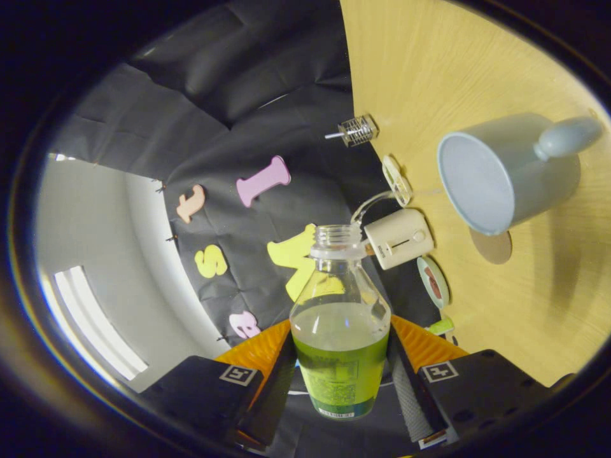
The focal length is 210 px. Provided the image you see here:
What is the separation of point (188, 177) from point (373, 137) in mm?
1070

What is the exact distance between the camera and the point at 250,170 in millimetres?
910

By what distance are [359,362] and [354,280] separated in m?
0.056

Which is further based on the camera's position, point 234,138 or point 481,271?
point 234,138

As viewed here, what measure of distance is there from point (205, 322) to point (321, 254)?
5.459 ft

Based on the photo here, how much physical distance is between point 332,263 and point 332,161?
2.470ft

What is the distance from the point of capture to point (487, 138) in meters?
0.058

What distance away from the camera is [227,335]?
1.183 metres

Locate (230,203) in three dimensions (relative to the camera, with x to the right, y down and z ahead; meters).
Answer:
(-0.383, -0.145, 0.989)

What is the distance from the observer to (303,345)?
0.314 feet

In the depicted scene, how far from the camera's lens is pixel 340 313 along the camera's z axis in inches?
3.71

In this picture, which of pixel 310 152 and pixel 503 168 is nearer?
pixel 503 168

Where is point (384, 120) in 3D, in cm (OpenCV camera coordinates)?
(17.0, -28.9, 38.2)

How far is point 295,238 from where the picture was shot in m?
0.898

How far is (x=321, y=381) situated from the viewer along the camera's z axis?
0.092m

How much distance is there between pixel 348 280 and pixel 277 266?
889 mm

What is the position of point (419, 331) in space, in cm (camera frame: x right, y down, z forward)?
(6.4, 7.0, 9.2)

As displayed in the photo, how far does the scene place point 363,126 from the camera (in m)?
0.474

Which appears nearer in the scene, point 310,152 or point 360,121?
point 360,121

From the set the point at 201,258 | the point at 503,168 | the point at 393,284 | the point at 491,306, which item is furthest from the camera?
the point at 201,258

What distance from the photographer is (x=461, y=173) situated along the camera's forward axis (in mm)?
88

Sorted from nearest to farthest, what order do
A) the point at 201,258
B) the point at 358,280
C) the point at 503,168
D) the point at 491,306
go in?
the point at 503,168, the point at 358,280, the point at 491,306, the point at 201,258

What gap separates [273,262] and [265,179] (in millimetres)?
440
